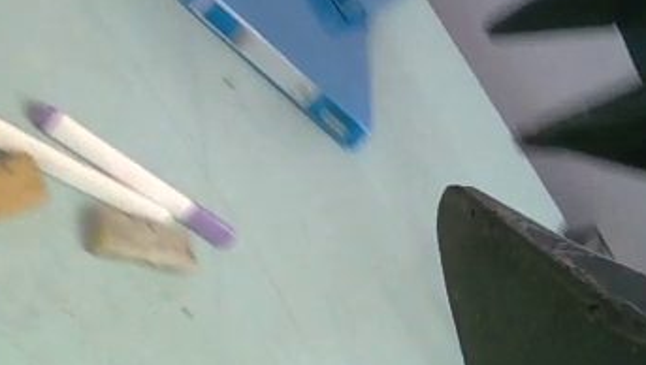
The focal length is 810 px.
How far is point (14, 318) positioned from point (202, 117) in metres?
0.180

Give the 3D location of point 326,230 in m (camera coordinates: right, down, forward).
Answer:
(0.001, 0.029, 0.513)

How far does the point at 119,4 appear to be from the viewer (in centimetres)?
44.6

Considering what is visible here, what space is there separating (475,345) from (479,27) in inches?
29.25

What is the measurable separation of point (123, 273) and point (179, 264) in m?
0.030

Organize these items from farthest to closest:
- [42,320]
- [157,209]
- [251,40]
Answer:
[251,40]
[157,209]
[42,320]

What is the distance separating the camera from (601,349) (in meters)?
0.094

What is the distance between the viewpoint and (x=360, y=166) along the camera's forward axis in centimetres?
57.6

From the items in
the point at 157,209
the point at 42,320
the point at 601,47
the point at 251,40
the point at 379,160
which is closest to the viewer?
the point at 42,320

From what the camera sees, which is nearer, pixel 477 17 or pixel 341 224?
pixel 341 224

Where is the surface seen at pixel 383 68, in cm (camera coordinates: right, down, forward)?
(4.7, -9.4, 66.8)

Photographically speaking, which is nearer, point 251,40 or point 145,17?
point 145,17

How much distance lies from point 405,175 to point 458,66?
0.208 m

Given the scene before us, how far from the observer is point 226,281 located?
425mm

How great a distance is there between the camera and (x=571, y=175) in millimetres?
854

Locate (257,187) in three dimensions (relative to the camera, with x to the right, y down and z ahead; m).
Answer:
(-0.040, 0.002, 0.477)

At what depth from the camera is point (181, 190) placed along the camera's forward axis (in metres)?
0.425

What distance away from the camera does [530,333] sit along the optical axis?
0.113 m

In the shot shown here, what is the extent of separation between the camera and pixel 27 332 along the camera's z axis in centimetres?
32.1

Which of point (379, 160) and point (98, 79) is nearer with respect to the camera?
point (98, 79)

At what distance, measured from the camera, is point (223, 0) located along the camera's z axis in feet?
1.624

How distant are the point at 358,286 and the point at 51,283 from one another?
0.222m

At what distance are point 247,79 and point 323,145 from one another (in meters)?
0.072
